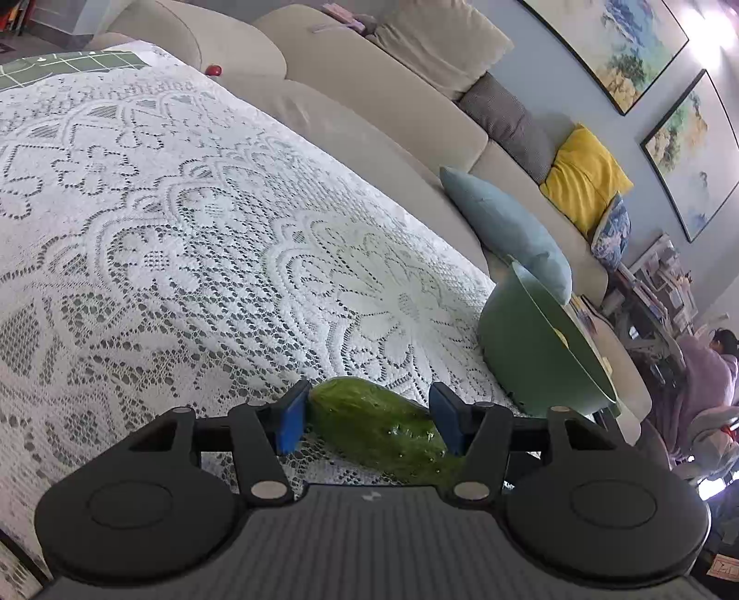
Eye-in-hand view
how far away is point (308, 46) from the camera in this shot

94.4 centimetres

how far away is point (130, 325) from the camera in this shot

12.6 centimetres

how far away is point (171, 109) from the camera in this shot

27.9 centimetres

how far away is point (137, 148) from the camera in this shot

20.3 centimetres

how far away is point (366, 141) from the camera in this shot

69.2 centimetres

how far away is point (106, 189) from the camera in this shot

15.9 centimetres

